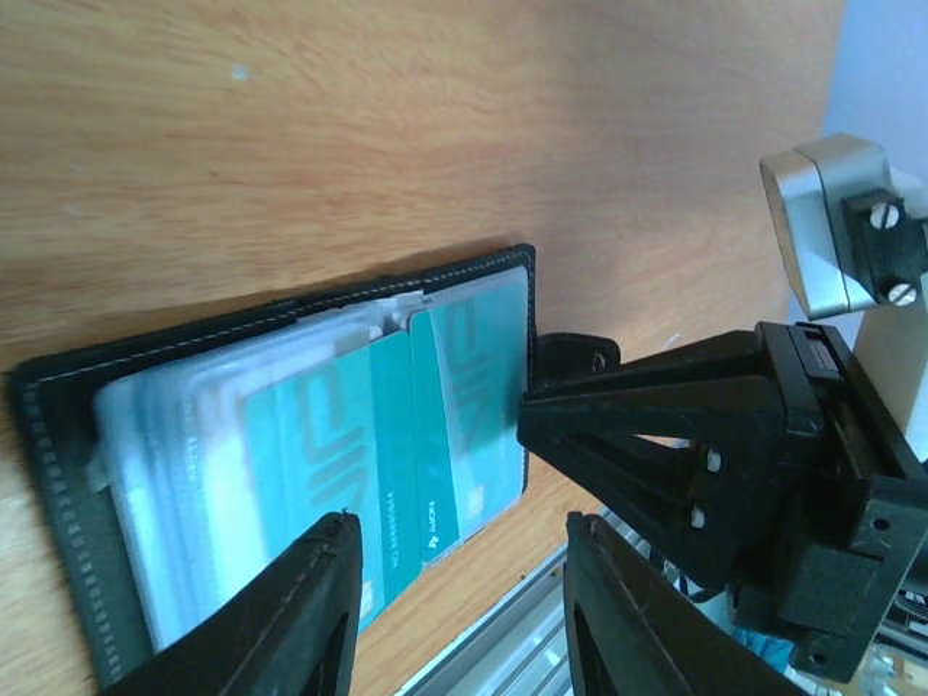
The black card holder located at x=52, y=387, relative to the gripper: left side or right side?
left

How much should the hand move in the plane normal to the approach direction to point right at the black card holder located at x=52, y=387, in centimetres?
7.4 to the left, 2.1 up

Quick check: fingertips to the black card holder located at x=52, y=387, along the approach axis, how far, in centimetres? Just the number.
1.5

